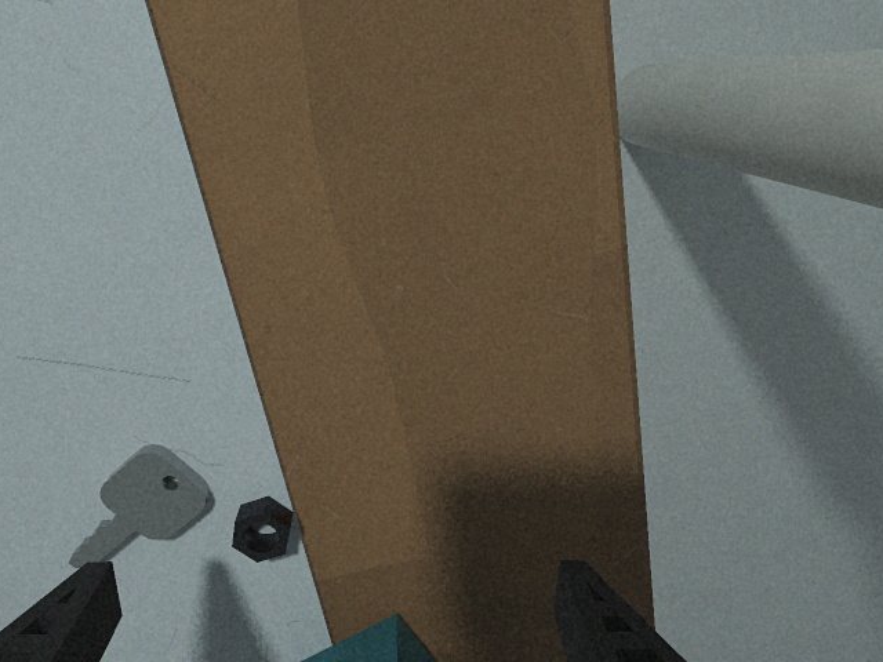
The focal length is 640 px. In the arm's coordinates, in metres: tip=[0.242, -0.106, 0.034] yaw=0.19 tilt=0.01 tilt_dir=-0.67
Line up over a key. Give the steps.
Key: pixel (145, 501)
Spot straight below the gripper: (349, 472)
Gap right in the image ≈ -0.048 m
Gap up in the image ≈ -0.004 m
Image right, in the arm's axes = (cos(yaw), sin(yaw)) = (cos(0.19), sin(0.19)) = (0.982, 0.189)
Image up, in the arm's axes = (-sin(yaw), cos(yaw)) = (-0.189, 0.982)
Move = gap right · image right + gap up · image up = -0.048 · (0.982, 0.189) + (-0.004) · (-0.189, 0.982) = (-0.046, -0.013) m
New position = tip + move = (0.242, -0.106) + (-0.046, -0.013) = (0.196, -0.119) m
Distance to move = √((-0.046)² + (-0.013)²) = 0.048 m
Lined up to begin with (within 0.02 m)? 0.048 ≥ 0.02, so no
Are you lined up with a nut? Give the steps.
Nut: pixel (260, 541)
Spot straight below the gripper: (349, 472)
Gap right in the image ≈ -0.023 m
Gap up in the image ≈ -0.017 m
Image right, in the arm's axes = (cos(yaw), sin(yaw)) = (cos(0.19), sin(0.19)) = (0.982, 0.189)
Image up, in the arm's axes = (-sin(yaw), cos(yaw)) = (-0.189, 0.982)
Move = gap right · image right + gap up · image up = -0.023 · (0.982, 0.189) + (-0.017) · (-0.189, 0.982) = (-0.019, -0.021) m
New position = tip + move = (0.242, -0.106) + (-0.019, -0.021) = (0.223, -0.127) m
Distance to move = √((-0.019)² + (-0.021)²) = 0.028 m
Lined up (within 0.02 m)? 0.028 ≥ 0.02, so no
